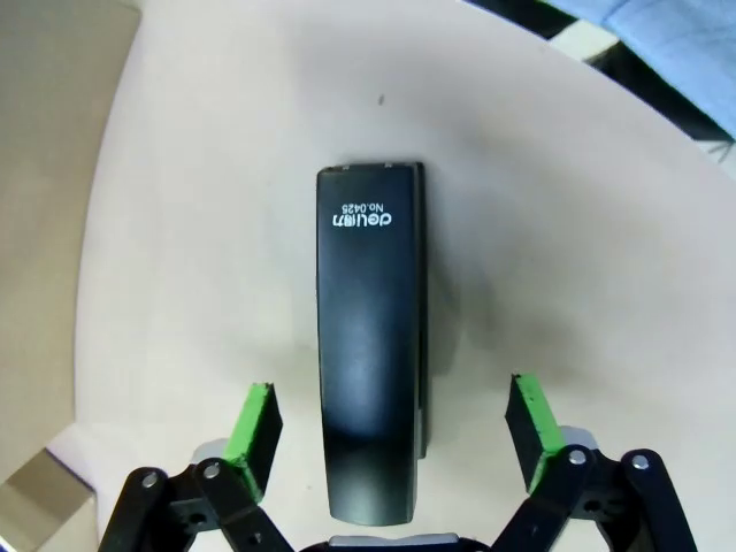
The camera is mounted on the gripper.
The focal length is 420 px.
Question: How much further from the lens than the black stapler located at 372,369 is the spot at pixel 620,407 (centimetres)? Answer in JSON.
Answer: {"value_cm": 3.2}

Question: Which has the larger depth value, the spot at pixel 328,447 or the spot at pixel 222,206? Answer in JSON.
Answer: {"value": "spot at pixel 222,206"}

Question: Is the spot at pixel 79,408 at a shallower depth than the spot at pixel 367,69? Answer in JSON.
Answer: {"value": false}

Question: In this picture, how far from the camera is the spot at pixel 362,135 (centimetres)? Answer in JSON.
Answer: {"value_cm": 14.0}

Question: depth from camera for the spot at pixel 608,431
I need it in centimetres. Answer in JSON.
Answer: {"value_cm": 15.5}

Question: From the spot at pixel 620,407, how far is the spot at pixel 367,69 (centimetres)? Answer in JSON.
Answer: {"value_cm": 16.9}

